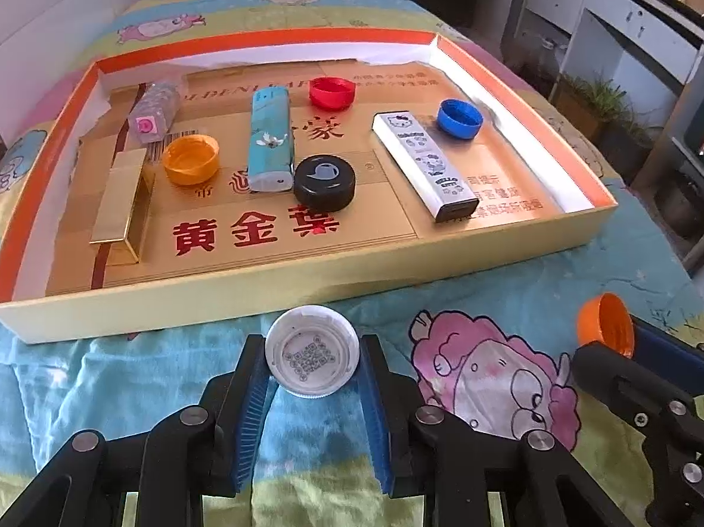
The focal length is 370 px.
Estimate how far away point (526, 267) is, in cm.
16.1
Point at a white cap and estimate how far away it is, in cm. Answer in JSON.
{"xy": [310, 343], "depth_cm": 11.8}
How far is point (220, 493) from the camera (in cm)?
6.6
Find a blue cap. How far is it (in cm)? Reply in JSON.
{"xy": [459, 117], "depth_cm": 23.0}
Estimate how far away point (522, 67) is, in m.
1.347
